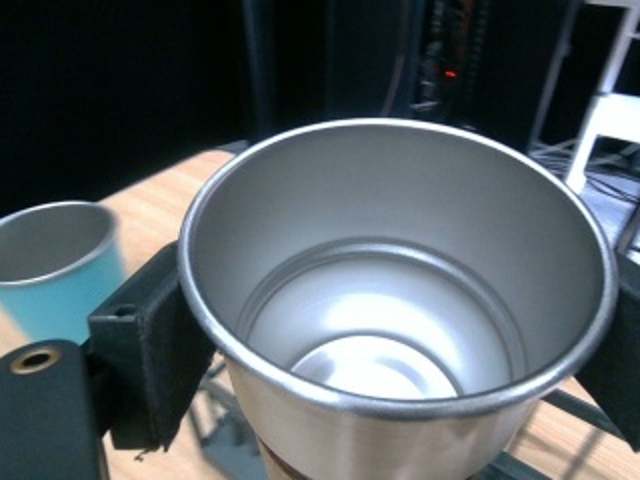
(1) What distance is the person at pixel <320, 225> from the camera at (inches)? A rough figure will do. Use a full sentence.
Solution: I can't spot any person.
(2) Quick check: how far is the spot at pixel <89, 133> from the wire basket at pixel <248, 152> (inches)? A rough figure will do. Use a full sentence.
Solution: I can't answer that: there isn't a wire basket in the photo.
